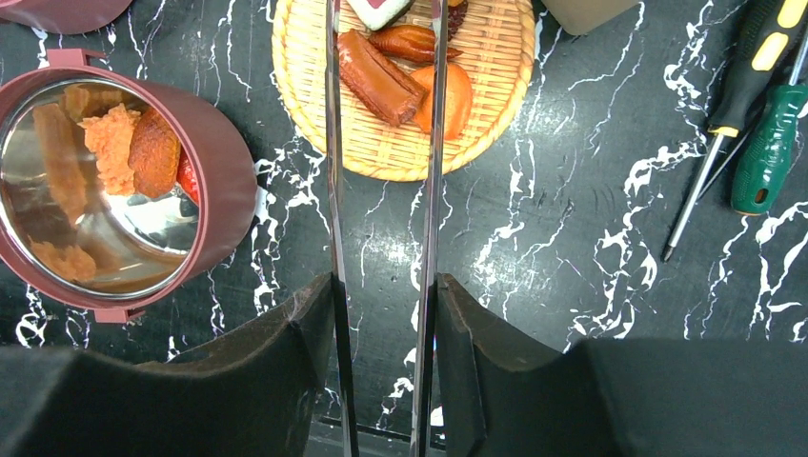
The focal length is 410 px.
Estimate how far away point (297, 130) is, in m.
0.318
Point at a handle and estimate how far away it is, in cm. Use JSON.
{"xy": [764, 164], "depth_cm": 27.6}
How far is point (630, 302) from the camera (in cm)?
32.8
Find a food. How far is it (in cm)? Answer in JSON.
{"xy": [385, 88], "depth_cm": 27.1}
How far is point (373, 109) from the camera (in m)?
0.274
